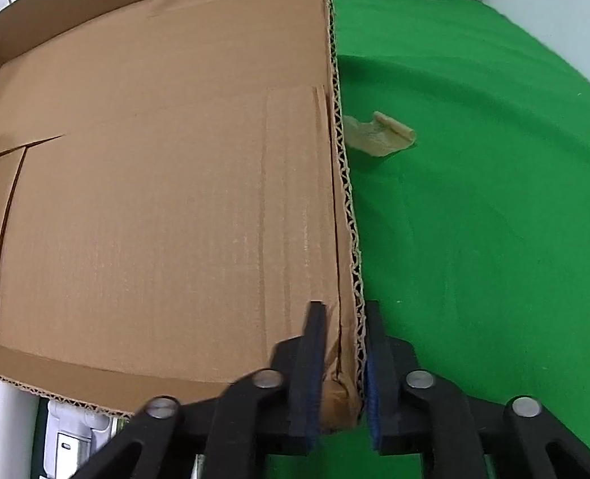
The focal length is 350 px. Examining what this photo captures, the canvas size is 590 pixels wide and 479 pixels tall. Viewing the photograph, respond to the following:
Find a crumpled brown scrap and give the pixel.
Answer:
(380, 134)

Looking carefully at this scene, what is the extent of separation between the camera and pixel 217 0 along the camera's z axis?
0.826 ft

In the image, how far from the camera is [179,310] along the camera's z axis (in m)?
0.135

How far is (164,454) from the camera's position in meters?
0.055

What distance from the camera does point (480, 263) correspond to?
0.182 metres

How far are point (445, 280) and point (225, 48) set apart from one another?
0.208 metres

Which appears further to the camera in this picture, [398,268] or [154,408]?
[398,268]

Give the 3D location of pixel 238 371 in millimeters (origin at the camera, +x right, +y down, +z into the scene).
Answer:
(-22, 49, 121)

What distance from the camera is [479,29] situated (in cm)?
44.7

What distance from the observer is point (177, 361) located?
12.8cm

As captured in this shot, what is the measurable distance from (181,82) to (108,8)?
23.0 cm

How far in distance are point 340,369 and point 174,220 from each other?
0.101 metres

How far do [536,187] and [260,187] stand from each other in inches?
7.93

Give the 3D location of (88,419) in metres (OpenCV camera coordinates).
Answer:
(-0.106, 0.090, 0.134)

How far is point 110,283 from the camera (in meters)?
0.146

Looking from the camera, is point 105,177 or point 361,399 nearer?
point 361,399

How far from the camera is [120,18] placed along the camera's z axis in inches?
10.93

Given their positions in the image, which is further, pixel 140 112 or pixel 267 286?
pixel 140 112
